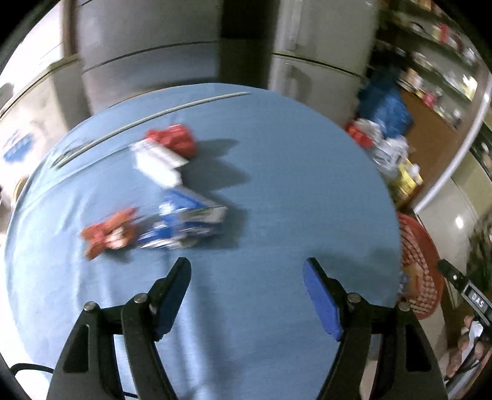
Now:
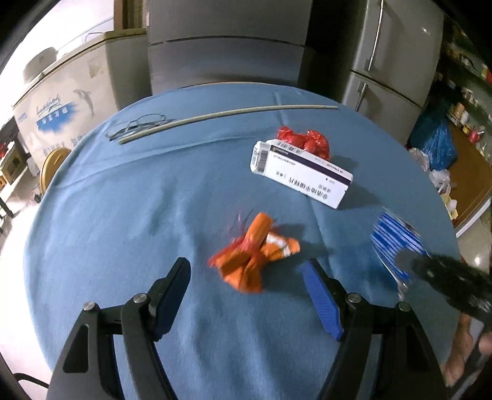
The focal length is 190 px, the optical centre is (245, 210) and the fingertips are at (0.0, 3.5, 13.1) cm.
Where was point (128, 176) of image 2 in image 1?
[57, 193]
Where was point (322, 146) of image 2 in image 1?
[178, 137]
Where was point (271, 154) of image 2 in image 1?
[136, 154]
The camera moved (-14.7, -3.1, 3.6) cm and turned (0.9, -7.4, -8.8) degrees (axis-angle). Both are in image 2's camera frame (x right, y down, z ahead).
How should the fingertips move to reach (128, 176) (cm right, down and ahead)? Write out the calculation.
Same point in image 1: (57, 193)
Lens distortion: too large to triangulate
Estimated depth ≈ 22.9 cm
Right of the camera ≈ -16.7 cm
Down from the camera ≈ -4.9 cm
Offset = (right, down, depth) - fingertips = (-16.7, -4.9, 22.9) - (0.0, 3.5, 13.1) = (-16.7, -8.4, 9.8) cm
Between the fingers? no
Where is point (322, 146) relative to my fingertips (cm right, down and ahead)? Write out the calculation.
Same point in image 1: (178, 137)
Lens distortion: too large to triangulate
Estimated depth ≈ 23.2 cm
Right of the camera ≈ 10.5 cm
Down from the camera ≈ -8.8 cm
Offset = (right, down, depth) - fingertips = (10.5, -8.8, 23.2) - (0.0, 3.5, 13.1) = (10.5, -12.3, 10.1) cm
Between the fingers? no
